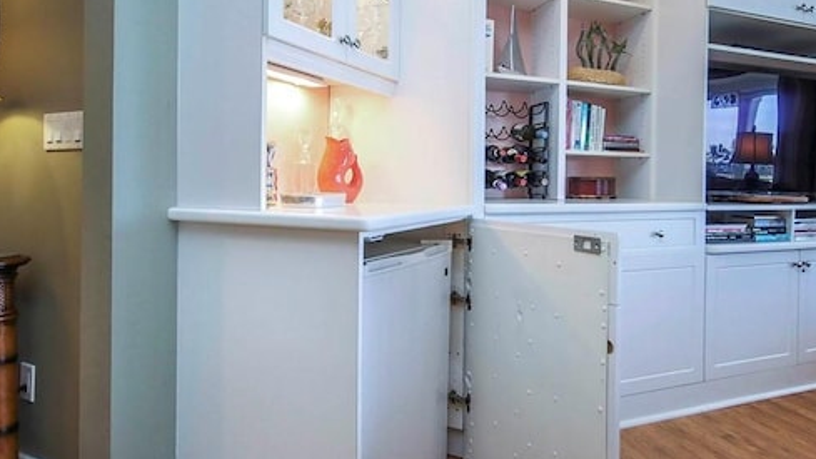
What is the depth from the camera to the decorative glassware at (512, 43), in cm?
237.5
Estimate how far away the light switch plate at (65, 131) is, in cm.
151.3
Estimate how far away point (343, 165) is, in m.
1.769
